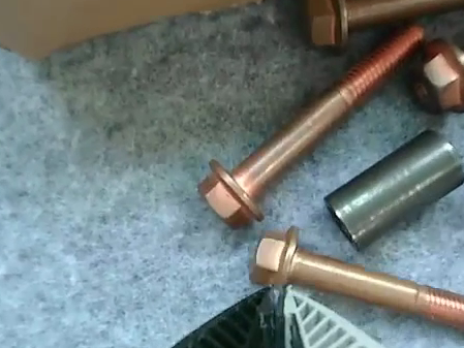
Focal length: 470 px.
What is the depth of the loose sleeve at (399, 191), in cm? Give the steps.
Real size ~ 1.5 cm
Edges: (379, 161), (412, 211)
Size in the image = sqrt((412 - 379)**2 + (211 - 161)**2) = 60 px
Distance from the camera = focal length * real size / size in the image = 470 * 1.5 / 60 = 11.8 cm
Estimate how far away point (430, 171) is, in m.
0.116
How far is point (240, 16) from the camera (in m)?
0.129
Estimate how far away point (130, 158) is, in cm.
13.0
